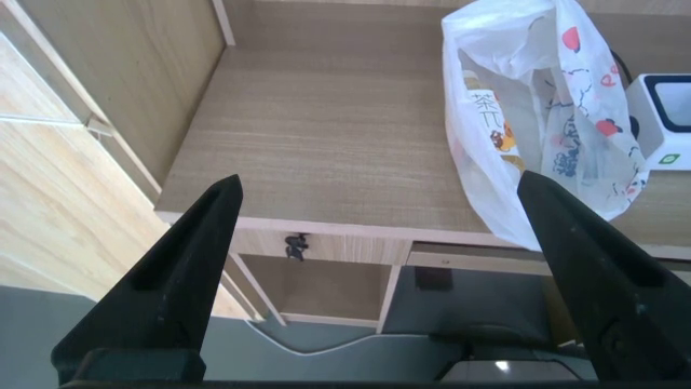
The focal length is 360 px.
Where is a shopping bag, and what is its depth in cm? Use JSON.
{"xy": [540, 108], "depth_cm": 51.2}
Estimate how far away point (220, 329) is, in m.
1.033
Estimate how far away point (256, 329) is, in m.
1.034
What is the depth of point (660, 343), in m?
0.071
